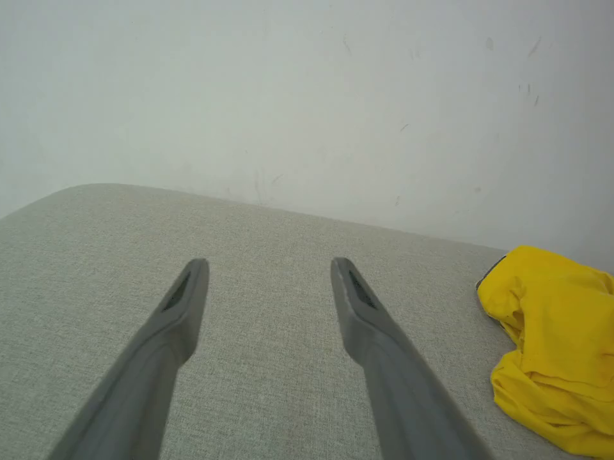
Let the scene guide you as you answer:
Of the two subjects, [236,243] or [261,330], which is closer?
[261,330]

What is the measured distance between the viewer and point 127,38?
496 mm

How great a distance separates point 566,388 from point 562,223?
494 millimetres

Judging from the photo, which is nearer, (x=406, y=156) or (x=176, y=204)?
(x=176, y=204)

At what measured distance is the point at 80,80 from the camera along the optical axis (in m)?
0.537

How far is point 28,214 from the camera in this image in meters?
0.364

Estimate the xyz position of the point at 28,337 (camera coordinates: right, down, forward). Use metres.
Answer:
(-0.201, 0.078, 0.209)

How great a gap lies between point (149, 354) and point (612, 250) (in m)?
0.789

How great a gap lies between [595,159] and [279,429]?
2.052 feet

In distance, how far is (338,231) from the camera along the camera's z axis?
16.60 inches

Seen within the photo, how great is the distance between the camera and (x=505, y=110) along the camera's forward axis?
1.640 ft

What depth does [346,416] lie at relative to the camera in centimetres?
20.0

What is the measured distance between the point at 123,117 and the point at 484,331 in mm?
649

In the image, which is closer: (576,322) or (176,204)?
(576,322)

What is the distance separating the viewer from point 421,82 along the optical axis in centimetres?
49.2

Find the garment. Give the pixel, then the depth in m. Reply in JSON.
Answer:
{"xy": [577, 345], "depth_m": 0.208}

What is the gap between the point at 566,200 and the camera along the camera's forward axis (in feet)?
1.838

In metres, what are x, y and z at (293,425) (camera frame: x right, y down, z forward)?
(-0.009, 0.117, 0.190)
